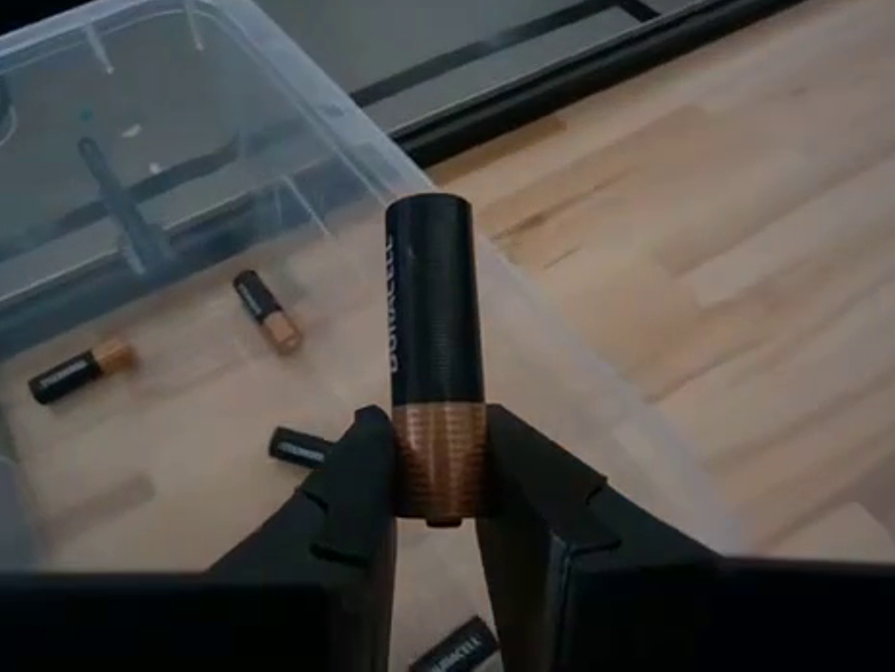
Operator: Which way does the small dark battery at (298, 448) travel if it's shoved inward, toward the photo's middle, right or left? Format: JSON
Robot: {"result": "right"}
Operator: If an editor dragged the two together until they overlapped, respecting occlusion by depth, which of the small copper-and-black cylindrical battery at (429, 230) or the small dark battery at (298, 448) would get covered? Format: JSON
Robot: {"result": "the small dark battery"}
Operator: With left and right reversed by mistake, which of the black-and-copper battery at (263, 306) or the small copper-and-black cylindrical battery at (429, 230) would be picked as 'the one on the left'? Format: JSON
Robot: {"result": "the small copper-and-black cylindrical battery"}
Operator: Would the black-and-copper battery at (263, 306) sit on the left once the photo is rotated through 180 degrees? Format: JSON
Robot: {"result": "no"}
